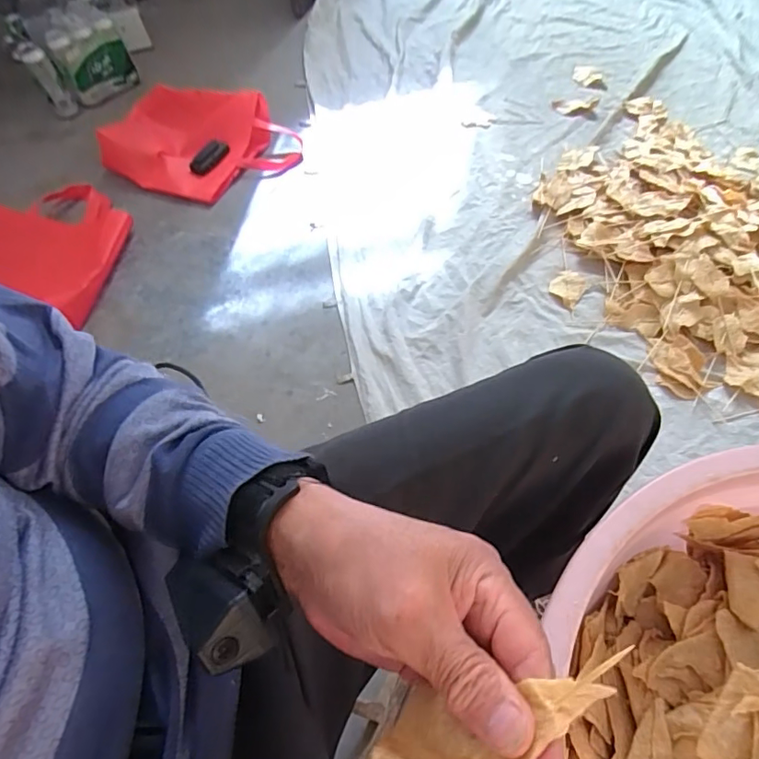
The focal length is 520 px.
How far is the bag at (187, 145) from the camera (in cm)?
125.6
